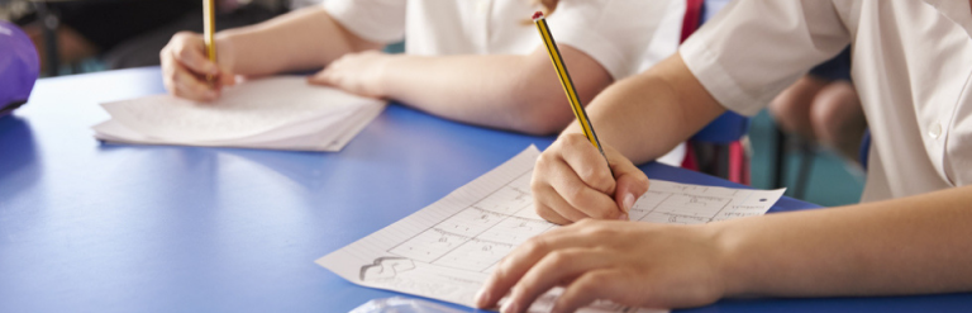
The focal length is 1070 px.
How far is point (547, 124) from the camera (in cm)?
98.1
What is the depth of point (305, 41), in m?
1.281
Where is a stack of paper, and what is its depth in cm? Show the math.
Pixel: (246, 117)
Endpoints: (94, 127), (382, 109)
Size in pixels = √((382 − 94)² + (127 − 109)²) = 289 px
Physical size ≈ 28.0 cm
Depth = focal length × physical size / size in pixels = 1070 × 28.0 / 289 = 103.7 cm
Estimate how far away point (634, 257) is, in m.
0.654
